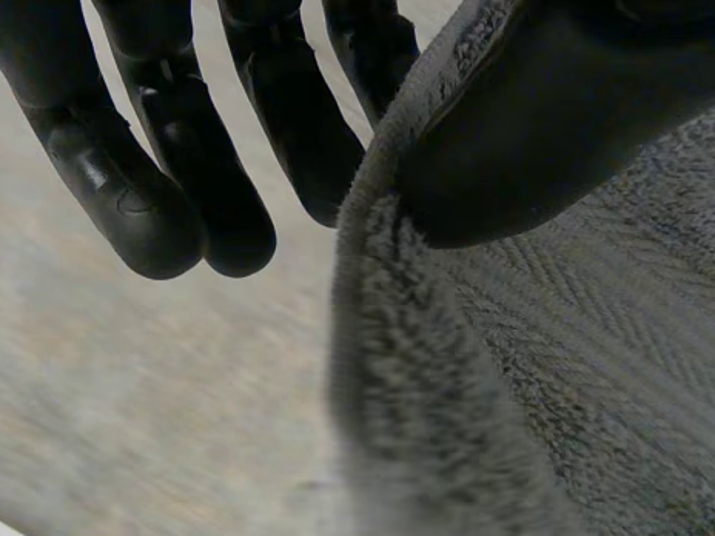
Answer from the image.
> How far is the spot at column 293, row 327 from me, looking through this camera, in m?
0.655 m
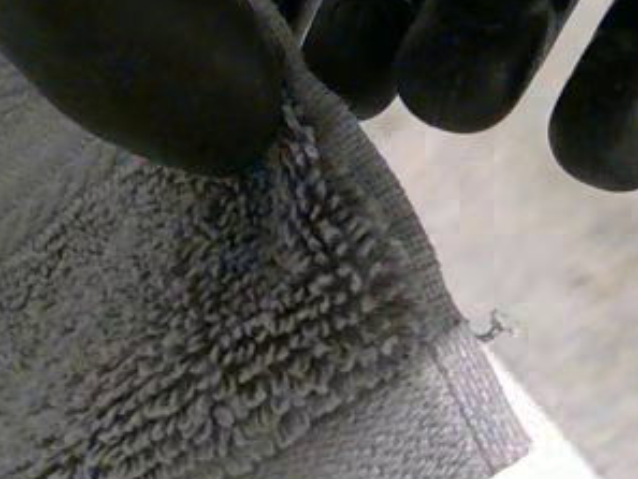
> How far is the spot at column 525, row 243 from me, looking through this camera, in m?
0.682 m
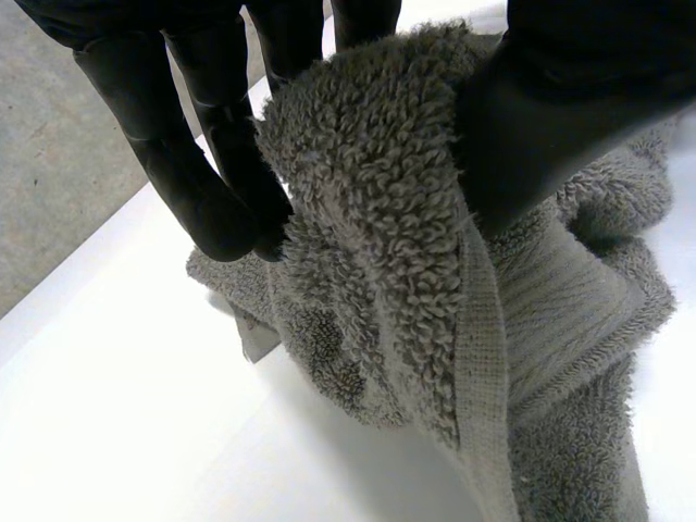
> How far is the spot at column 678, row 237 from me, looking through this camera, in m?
0.302 m
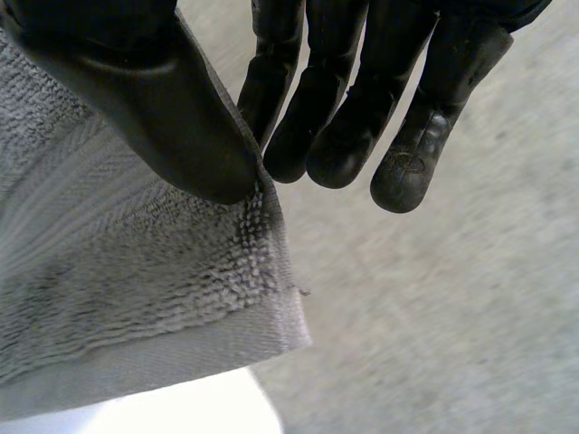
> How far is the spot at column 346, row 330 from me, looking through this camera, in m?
0.651 m
